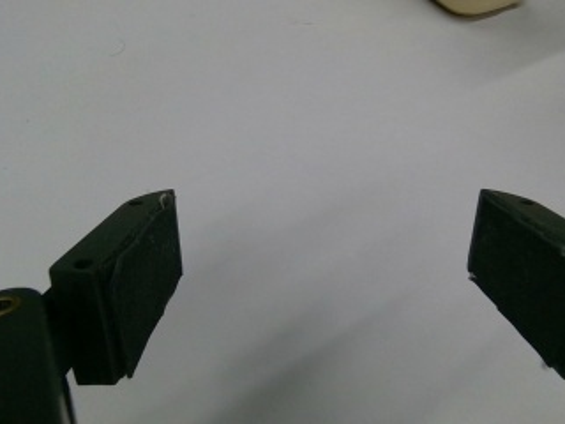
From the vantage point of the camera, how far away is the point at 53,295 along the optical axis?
69mm

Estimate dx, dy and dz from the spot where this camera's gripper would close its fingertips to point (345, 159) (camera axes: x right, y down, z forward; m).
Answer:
(0.021, -0.021, 0.080)

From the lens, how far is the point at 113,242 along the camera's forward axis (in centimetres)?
7.6

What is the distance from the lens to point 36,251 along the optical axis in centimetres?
15.3

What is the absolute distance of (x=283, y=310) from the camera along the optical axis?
0.475 ft

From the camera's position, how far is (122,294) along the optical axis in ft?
0.238

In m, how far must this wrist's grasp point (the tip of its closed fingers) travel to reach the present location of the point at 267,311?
0.058

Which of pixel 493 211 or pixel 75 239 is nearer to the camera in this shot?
pixel 493 211

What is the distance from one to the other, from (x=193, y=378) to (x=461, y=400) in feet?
0.305

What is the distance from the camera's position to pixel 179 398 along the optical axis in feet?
0.417

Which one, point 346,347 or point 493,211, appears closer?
point 493,211

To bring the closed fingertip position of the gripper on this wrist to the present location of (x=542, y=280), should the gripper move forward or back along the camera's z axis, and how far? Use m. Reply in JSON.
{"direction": "back", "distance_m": 0.032}

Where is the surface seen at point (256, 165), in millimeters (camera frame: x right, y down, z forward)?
(-12, -22, 183)

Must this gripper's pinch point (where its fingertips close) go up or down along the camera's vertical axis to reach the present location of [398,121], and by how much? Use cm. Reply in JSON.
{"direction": "up", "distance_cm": 4.5}

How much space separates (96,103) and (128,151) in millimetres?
39

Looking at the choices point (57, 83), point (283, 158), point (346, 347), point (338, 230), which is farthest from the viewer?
point (57, 83)

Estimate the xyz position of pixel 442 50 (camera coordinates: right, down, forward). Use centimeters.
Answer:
(10.4, -10.5, 24.2)

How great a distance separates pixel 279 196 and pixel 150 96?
0.092 m

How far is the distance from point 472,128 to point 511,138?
0.071ft

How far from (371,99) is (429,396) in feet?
0.496

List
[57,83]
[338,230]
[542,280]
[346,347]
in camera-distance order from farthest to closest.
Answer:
[57,83]
[338,230]
[346,347]
[542,280]

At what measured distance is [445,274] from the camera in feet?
0.511

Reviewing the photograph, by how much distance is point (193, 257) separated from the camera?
0.509 feet

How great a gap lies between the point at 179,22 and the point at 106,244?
8.35 inches

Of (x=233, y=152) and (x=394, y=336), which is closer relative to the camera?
(x=394, y=336)

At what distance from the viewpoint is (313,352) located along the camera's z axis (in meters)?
0.137

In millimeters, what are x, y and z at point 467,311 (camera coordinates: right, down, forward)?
(73, 39, 147)
